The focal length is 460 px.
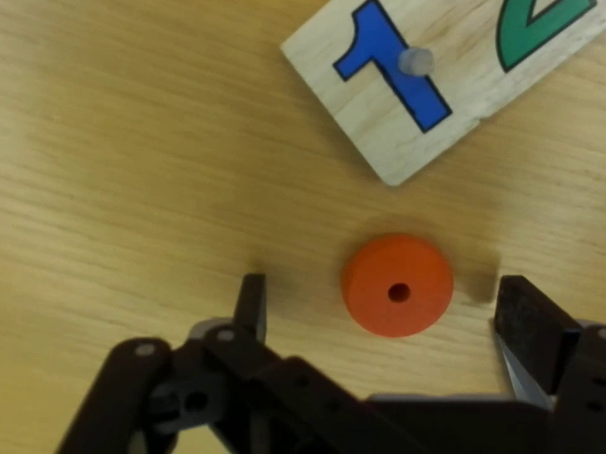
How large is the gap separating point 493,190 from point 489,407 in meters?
0.082

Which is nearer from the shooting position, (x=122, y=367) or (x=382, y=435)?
(x=382, y=435)

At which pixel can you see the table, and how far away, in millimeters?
(80,190), 149 millimeters

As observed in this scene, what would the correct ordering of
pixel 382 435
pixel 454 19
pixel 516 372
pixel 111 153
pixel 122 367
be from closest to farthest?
1. pixel 382 435
2. pixel 122 367
3. pixel 454 19
4. pixel 111 153
5. pixel 516 372

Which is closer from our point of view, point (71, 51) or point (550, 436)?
point (550, 436)

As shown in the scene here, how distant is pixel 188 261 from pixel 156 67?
6.3 centimetres

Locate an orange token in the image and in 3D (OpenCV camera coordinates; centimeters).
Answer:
(397, 271), at (3.1, 1.5, 15.3)

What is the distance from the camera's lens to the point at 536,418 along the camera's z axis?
3.55 inches

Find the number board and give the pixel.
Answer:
(462,73)

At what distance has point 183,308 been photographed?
0.542 feet

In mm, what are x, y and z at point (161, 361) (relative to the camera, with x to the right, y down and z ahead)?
(-32, 31, 104)

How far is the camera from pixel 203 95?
141 mm

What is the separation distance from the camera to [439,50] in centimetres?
12.8

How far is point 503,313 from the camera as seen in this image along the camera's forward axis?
0.512ft

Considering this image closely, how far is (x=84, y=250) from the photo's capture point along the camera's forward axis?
0.512 feet

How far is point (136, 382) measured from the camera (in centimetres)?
9.7

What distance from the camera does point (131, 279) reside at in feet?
0.526

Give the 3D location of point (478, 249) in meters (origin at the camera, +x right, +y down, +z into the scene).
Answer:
(0.061, 0.008, 0.162)

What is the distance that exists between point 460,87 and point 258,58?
59mm

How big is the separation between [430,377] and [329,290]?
5.5 cm
